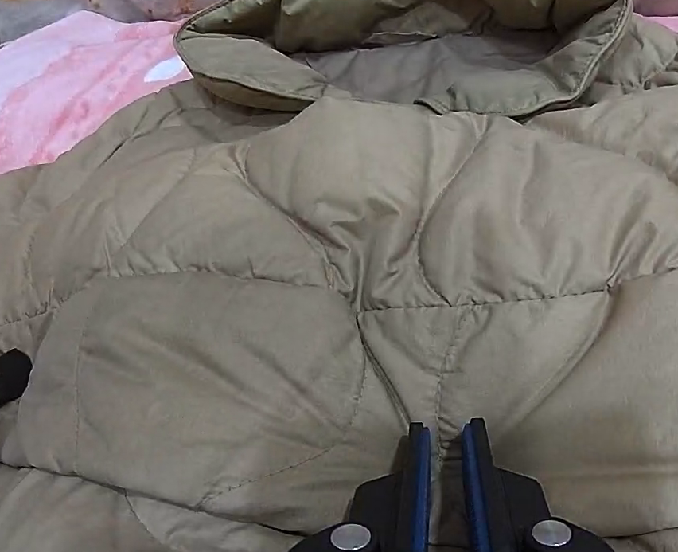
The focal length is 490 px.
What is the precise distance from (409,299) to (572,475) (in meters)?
0.063

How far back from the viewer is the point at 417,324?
0.417 ft

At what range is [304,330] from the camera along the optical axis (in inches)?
5.00

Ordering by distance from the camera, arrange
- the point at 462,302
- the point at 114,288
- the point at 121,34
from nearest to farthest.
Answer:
the point at 462,302 < the point at 114,288 < the point at 121,34

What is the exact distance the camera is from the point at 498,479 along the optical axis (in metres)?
0.087

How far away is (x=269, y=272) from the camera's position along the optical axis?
143 mm

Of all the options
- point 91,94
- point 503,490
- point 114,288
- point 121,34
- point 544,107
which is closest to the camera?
point 503,490

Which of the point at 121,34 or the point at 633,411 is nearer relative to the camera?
the point at 633,411

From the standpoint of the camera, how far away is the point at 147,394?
0.123 m

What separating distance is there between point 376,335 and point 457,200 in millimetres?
48

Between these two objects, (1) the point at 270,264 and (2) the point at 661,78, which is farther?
(2) the point at 661,78

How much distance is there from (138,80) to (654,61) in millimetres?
407

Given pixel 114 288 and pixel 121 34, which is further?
pixel 121 34

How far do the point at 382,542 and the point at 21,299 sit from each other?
19.5cm

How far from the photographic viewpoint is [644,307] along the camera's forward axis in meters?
0.105

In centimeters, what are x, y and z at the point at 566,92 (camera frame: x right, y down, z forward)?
(8.8, -7.6, 17.4)

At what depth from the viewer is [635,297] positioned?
10.7 centimetres

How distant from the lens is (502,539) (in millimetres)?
71

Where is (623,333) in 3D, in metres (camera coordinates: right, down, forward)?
(0.067, 0.013, 0.103)

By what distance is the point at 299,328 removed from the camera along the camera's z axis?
127 millimetres

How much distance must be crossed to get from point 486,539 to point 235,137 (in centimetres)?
22.4

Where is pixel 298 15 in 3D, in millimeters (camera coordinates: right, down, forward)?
(-31, -156, 269)

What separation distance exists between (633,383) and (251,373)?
0.301 feet
